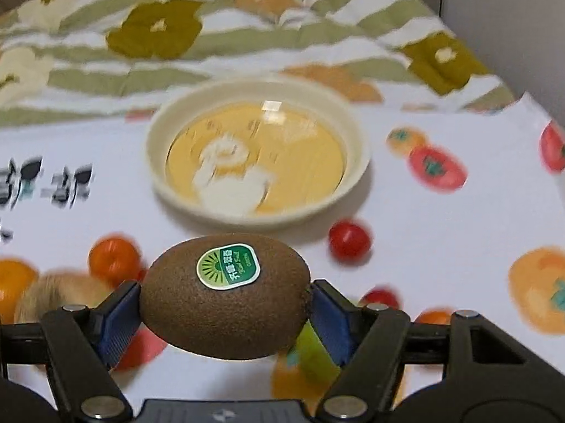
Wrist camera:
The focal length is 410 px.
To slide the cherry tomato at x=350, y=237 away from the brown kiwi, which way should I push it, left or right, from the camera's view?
right

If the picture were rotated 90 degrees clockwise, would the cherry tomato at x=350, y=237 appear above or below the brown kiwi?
below

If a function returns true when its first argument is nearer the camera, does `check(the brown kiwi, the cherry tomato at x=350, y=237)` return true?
yes

